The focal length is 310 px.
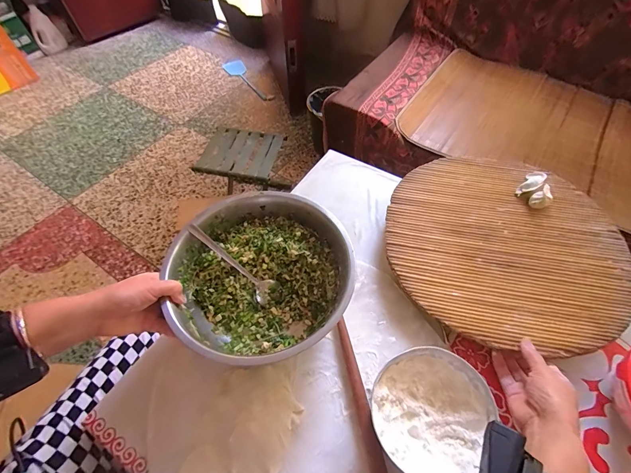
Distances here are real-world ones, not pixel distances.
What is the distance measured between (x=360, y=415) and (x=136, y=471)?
11.99 inches

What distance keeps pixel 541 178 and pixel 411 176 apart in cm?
24.5

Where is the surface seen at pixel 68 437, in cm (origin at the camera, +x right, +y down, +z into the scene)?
(-35.5, 28.9, 44.2)

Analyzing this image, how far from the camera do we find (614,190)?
36.07 inches

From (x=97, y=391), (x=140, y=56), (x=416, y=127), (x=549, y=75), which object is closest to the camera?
(x=97, y=391)

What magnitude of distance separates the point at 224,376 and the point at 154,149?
1.562 meters

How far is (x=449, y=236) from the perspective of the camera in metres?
0.555

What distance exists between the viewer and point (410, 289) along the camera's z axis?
1.611 ft

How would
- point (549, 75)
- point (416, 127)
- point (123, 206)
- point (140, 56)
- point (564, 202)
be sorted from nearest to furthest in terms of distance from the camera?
1. point (564, 202)
2. point (416, 127)
3. point (549, 75)
4. point (123, 206)
5. point (140, 56)

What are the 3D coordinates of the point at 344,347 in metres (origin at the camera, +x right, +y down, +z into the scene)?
(0.044, 0.168, 0.463)

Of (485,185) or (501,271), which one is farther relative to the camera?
(485,185)

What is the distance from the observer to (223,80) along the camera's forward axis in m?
2.041

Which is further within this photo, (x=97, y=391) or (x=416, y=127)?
(x=416, y=127)

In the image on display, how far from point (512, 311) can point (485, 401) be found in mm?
159

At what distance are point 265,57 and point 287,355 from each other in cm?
225.2

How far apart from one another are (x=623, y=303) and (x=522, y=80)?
1.053 m

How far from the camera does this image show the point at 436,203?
599 mm

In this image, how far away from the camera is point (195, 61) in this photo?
2.151 metres

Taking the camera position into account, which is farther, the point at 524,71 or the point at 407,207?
the point at 524,71

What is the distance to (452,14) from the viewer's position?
125.4 centimetres

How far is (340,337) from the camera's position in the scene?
0.474 m

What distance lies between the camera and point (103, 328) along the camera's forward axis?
1.203ft

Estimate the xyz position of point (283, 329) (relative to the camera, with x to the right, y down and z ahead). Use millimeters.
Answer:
(-51, 149, 491)
